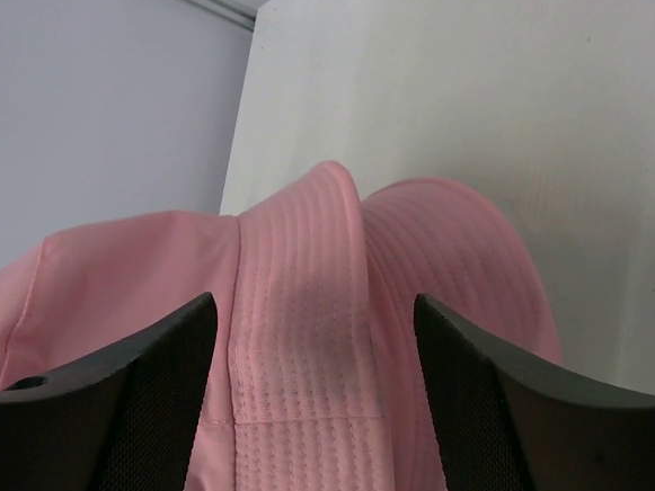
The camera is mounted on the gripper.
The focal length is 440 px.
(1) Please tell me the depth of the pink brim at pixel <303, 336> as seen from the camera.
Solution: 16.3 centimetres
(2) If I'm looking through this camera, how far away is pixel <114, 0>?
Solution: 70.2 centimetres
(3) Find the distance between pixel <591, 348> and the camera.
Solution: 26.5 centimetres
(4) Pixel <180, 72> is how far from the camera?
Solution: 77.6 centimetres
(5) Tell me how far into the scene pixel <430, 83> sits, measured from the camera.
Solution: 40.8 centimetres
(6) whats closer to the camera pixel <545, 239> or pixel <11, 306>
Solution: Pixel <11, 306>
